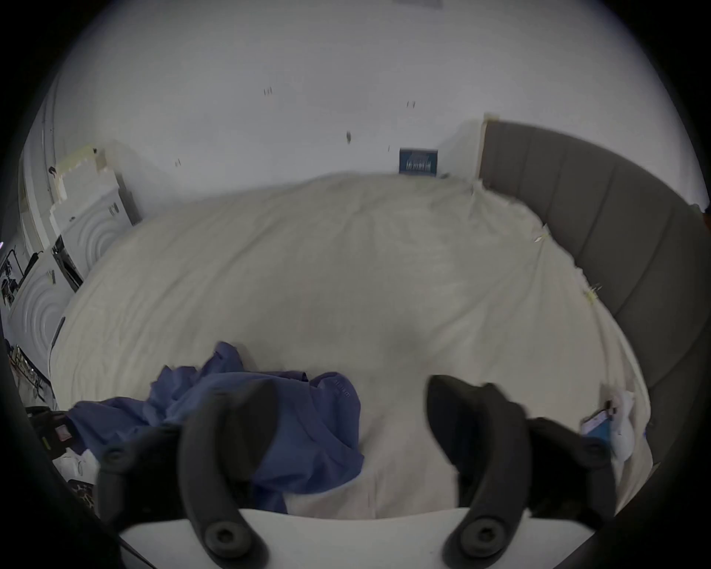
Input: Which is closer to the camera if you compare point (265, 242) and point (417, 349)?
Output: point (417, 349)
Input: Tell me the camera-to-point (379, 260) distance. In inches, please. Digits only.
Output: 14.4
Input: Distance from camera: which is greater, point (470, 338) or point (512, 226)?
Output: point (512, 226)
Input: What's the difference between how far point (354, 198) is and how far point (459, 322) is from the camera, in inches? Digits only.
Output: 13.2
